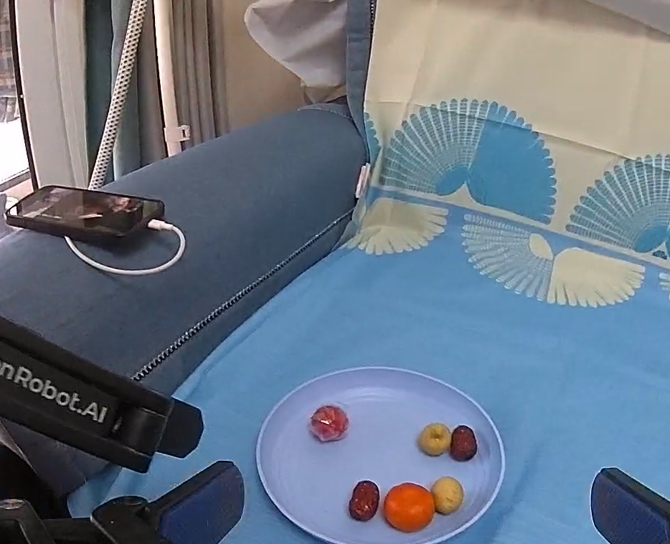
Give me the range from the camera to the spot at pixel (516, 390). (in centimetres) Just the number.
49.1
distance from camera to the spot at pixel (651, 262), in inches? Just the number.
26.2
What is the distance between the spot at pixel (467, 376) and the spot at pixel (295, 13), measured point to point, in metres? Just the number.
0.629
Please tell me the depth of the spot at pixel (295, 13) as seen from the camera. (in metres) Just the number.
0.798
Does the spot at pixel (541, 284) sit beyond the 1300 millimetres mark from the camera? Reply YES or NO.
NO.
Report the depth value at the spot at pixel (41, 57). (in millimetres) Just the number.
994
